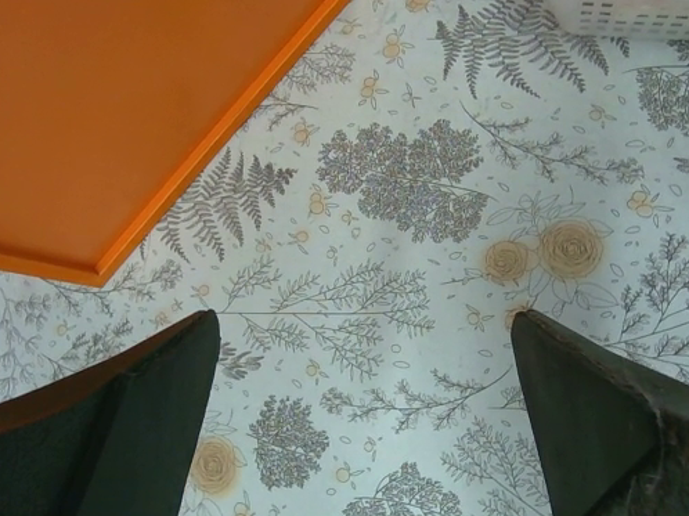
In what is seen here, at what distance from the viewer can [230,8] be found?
36.0 cm

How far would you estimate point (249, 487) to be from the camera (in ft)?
1.242

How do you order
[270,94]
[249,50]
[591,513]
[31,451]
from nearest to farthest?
[31,451] < [591,513] < [249,50] < [270,94]

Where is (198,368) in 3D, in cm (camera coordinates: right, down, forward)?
(-3.5, 2.7, 13.2)

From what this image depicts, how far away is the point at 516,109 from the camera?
1.209 ft

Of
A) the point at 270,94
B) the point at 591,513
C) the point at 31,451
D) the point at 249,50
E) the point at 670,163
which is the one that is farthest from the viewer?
the point at 270,94

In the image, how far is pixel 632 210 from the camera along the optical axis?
1.093ft

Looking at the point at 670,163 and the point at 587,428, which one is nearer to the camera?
the point at 587,428

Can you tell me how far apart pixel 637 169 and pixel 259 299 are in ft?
0.895

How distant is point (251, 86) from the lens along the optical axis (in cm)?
42.5

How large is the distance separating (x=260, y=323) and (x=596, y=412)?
32.3cm

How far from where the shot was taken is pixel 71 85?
1.041 feet

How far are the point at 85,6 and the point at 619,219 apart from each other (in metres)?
0.334

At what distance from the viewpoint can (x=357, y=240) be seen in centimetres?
38.7

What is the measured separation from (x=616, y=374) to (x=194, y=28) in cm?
34.0

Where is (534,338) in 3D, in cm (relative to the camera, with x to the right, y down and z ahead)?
(4.6, 1.9, 12.9)

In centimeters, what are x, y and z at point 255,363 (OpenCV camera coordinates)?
(-6.4, 7.6, 39.5)

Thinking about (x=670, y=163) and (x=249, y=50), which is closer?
(x=670, y=163)

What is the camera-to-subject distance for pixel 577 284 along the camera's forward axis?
1.102ft

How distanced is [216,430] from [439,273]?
0.642 ft

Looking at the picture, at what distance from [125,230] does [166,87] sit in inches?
5.00

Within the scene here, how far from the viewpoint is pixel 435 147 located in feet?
1.254

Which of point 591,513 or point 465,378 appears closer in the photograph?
point 591,513
